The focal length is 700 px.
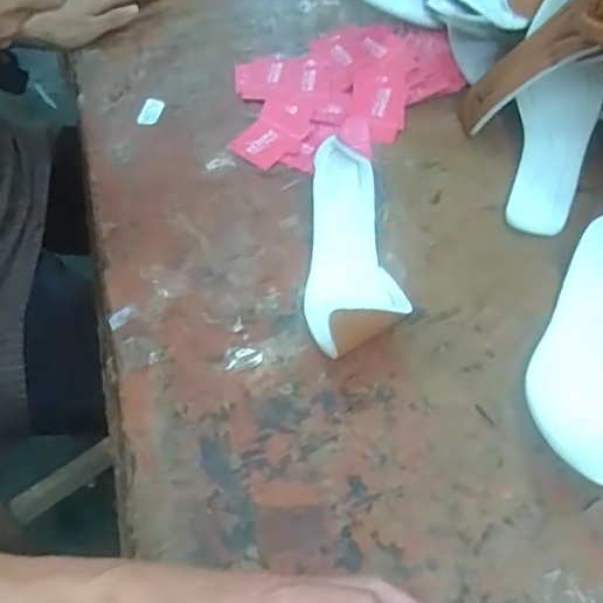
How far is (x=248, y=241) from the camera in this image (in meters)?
0.613

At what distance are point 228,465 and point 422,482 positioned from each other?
132 millimetres

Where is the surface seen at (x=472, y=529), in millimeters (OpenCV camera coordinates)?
(109, 146, 439)

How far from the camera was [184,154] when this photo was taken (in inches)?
27.09

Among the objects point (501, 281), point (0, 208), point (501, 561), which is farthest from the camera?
point (0, 208)

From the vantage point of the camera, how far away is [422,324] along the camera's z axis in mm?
546

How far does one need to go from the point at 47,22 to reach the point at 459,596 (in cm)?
71.6

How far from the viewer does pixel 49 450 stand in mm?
961

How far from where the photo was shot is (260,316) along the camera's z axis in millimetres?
561

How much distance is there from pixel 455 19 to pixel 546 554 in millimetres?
572

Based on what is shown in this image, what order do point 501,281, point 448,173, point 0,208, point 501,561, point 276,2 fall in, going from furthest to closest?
point 276,2
point 0,208
point 448,173
point 501,281
point 501,561

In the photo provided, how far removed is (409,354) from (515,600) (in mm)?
187

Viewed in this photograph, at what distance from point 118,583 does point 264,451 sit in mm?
154

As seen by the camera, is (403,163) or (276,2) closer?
(403,163)

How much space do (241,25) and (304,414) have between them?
555 millimetres

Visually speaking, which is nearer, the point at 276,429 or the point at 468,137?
the point at 276,429

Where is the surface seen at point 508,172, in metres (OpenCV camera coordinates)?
(0.193, -0.120, 0.647)

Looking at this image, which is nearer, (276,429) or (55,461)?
(276,429)

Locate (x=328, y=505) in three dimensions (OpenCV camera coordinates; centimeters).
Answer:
(1.8, 13.4, 45.6)

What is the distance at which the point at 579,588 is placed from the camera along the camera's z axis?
41.4 centimetres

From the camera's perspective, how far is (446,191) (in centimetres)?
64.6

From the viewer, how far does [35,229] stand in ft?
2.514

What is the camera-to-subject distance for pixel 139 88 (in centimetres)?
76.4
